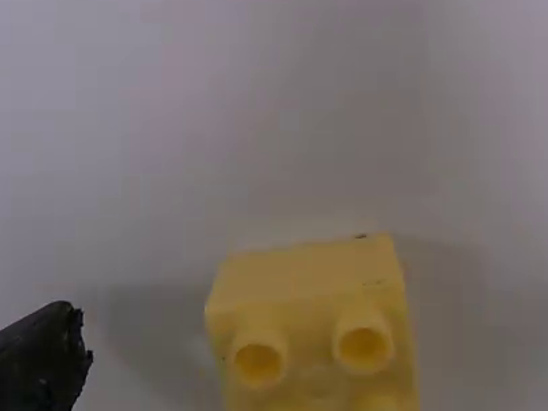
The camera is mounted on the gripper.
How far should you strafe to line up with the loose yellow block seen at (306, 279)? Tell me briefly.
Probably 0.2in left.
Depth of the loose yellow block seen at (306, 279) from the viewer? Tell me briefly.
3.4in, roughly.
From what the wrist cam shows, up or down to be dead-on the loose yellow block seen at (306, 279)? Tell me briefly.
Direction: up.
